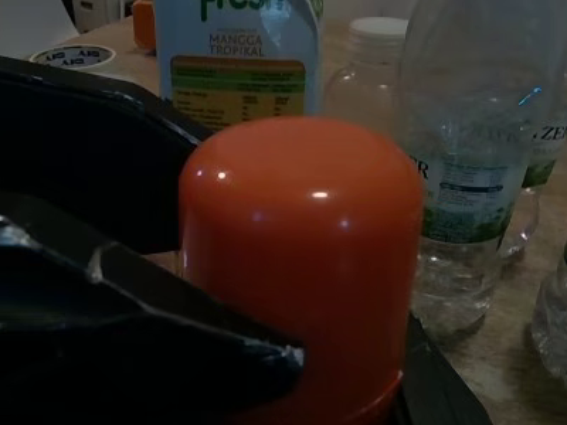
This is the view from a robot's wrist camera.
### Camera-to-surface at (528, 153) range?
The surface at (528, 153) sits about 0.228 m away.

### the cap at (304, 269) further than 0.1 m from cam
Nope.

### The surface at (177, 53) — depth?
Looks like 0.221 m.

### Which is closest to the camera between the surface at (533, 269) and the surface at (425, 408)?
The surface at (425, 408) sits closer.

### Roughly how much farther back than the surface at (153, 315) is the surface at (518, 343)?
My estimate is 0.222 m.

### Tell me if the surface at (240, 48) is nearer to the camera than 0.36 m.
Yep.

